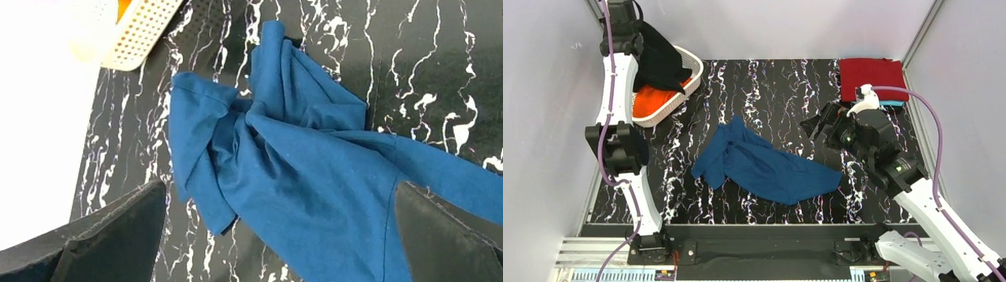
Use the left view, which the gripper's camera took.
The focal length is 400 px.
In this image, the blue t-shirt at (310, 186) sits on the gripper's right.
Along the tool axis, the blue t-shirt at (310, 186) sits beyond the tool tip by 14.8 centimeters.
